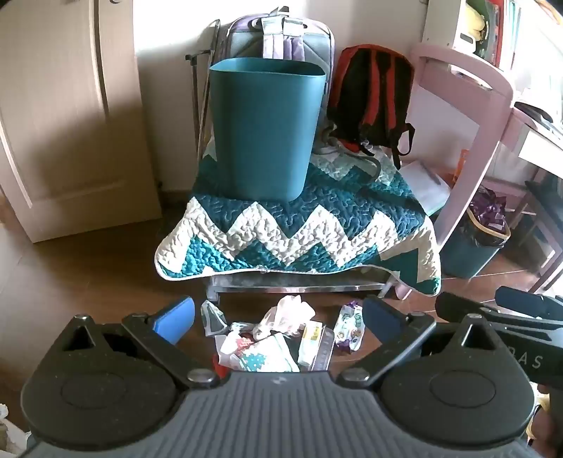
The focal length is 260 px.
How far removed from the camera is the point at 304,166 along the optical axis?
1.782ft

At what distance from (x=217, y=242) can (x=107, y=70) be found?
68.7cm

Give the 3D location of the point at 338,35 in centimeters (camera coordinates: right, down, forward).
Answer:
(19.9, -66.4, 68.1)

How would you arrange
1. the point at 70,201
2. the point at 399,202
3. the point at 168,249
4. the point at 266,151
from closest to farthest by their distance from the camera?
the point at 266,151
the point at 168,249
the point at 399,202
the point at 70,201

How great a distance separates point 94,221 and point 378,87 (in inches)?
48.73

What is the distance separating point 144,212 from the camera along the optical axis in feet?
3.387

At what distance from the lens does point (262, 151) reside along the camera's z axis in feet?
1.619

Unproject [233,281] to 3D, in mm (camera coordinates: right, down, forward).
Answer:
(-133, 136, 767)

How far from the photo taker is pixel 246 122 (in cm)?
44.9

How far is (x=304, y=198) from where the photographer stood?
613 millimetres

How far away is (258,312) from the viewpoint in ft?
2.624

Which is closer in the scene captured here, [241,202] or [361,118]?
[241,202]

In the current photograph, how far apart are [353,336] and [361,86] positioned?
78.8 cm

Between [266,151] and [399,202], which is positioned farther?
[399,202]

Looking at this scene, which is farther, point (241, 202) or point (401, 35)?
point (401, 35)

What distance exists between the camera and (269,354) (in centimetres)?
65.4

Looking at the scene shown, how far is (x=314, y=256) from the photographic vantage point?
0.636 m

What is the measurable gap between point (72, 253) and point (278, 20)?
1172mm

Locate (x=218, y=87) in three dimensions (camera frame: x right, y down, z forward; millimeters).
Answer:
(-106, -261, 409)

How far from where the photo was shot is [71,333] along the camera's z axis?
6.7 cm

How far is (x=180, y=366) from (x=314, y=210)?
0.539 metres

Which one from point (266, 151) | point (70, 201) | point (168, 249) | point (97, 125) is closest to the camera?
point (266, 151)

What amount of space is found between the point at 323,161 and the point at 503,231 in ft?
2.532
